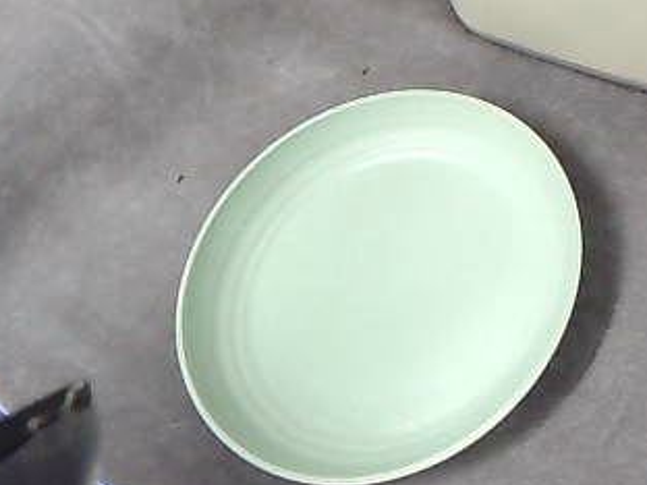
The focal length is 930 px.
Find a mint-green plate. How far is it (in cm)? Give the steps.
Pixel: (378, 291)
Edges: (224, 442), (534, 133)
Apparent span = √((534 − 224)² + (442 − 133)²) = 438 px
True span ≈ 19.7 cm
Depth = focal length × true span ÷ apparent span = 930 × 19.7 ÷ 438 = 41.8 cm
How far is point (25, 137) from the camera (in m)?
0.591
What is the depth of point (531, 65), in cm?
48.6
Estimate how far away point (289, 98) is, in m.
0.535
